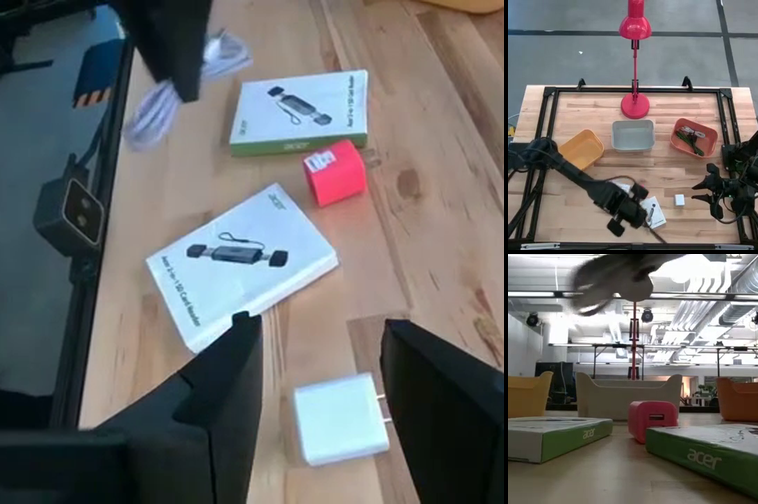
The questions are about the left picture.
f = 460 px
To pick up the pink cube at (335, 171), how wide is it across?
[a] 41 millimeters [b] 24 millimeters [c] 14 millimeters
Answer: [a] 41 millimeters
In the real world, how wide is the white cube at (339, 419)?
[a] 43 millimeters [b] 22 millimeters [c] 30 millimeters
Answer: [a] 43 millimeters
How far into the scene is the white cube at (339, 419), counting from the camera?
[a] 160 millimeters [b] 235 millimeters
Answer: [b] 235 millimeters
